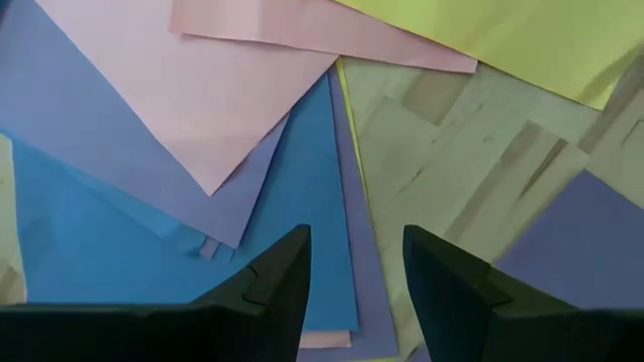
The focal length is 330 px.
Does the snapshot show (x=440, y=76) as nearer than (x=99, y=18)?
Yes

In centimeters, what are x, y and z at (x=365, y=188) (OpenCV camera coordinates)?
(3.0, 0.3, 23.5)

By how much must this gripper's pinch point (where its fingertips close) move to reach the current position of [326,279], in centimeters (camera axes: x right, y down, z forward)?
(-0.9, 5.2, 13.3)

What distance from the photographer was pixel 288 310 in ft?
0.23

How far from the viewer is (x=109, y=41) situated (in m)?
0.28

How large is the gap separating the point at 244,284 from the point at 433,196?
184mm

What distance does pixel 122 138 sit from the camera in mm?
276

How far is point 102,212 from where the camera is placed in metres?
0.28

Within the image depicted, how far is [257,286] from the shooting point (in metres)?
0.07

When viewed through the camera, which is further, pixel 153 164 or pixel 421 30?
pixel 153 164

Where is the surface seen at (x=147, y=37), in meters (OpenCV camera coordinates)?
(-0.146, -0.121, 0.266)

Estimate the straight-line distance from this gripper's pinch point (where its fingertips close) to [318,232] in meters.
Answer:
0.14

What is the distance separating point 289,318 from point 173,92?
0.24 meters

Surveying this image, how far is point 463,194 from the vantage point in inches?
8.68

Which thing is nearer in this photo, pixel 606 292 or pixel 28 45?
pixel 606 292

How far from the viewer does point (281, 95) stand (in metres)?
0.24

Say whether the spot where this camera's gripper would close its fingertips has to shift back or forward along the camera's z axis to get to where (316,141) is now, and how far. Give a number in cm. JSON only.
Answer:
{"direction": "forward", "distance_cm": 13.0}

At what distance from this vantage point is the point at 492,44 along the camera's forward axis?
21.2cm

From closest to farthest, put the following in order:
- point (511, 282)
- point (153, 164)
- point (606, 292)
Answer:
point (511, 282) < point (606, 292) < point (153, 164)

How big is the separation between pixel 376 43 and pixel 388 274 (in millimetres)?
163

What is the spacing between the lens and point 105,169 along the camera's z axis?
11.04 inches

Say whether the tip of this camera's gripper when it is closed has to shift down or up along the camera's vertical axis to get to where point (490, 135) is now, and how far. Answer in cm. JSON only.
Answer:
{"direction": "up", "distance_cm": 5.1}

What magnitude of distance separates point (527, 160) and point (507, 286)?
0.18 meters

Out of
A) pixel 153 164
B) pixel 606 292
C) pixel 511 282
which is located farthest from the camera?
pixel 153 164

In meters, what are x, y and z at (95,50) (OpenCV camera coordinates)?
(-0.198, -0.115, 0.279)

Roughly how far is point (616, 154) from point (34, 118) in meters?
0.46

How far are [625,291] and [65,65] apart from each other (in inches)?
18.10
